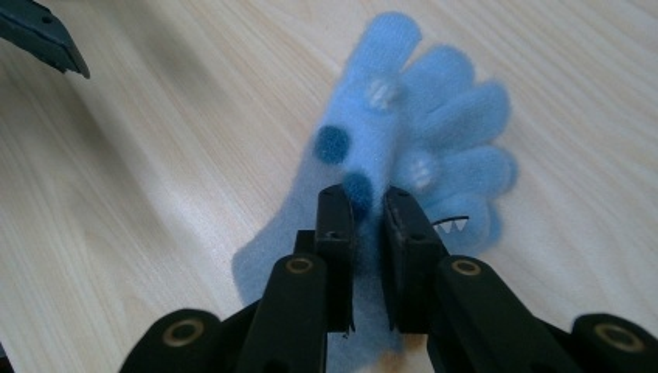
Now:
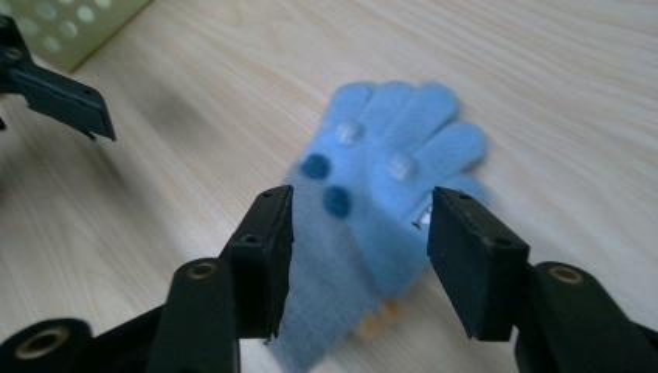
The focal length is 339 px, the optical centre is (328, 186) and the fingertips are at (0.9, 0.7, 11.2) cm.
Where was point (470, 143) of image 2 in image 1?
[499, 169]
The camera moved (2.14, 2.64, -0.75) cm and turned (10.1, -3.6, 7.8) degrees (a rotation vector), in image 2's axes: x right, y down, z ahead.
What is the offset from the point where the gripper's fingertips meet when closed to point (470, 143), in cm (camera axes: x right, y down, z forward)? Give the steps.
Same point in image 1: (499, 169)
Lens distortion: small
Without the rotation = (499, 169) rotated by (-10.1, 3.6, -7.8) degrees = (527, 204)
Disparity in y = 204 − 143 = 61 px
Pixels from centre = 204 − 186 = 18 px
Depth = (focal length × move down − pixels from centre × move ahead) ÷ disparity = (339 × 2.64 − 18 × (-0.75)) ÷ 61 = (894.96 − (-13.5)) ÷ 61 = 908.46 ÷ 61 = 14.9 cm
Right of the camera = (x − centre x) × depth ÷ focal length = (470 − 328) × 14.9 ÷ 339 = 6.2 cm
Down from the camera = (y − centre y) × depth ÷ focal length = (143 − 186) × 14.9 ÷ 339 = -1.9 cm
Offset = (right, down, depth) − fingertips = (6.2, -1.9, 14.9) − (0.9, 0.7, 11.2) = (5.3, -2.6, 3.7) cm
Would the fingertips close on that exact spot? no
